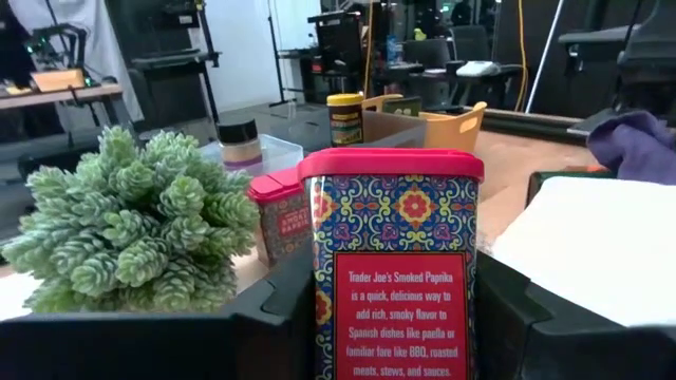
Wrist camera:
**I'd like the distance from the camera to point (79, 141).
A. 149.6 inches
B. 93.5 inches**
B

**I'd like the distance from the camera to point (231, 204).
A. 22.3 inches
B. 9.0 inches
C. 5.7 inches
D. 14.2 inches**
B

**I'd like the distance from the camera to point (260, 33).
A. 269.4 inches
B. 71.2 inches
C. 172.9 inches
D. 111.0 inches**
C

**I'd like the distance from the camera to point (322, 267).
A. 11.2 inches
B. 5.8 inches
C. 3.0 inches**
C

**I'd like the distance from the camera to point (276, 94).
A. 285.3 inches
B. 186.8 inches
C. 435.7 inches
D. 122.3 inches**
B

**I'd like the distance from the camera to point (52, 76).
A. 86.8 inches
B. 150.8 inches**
A

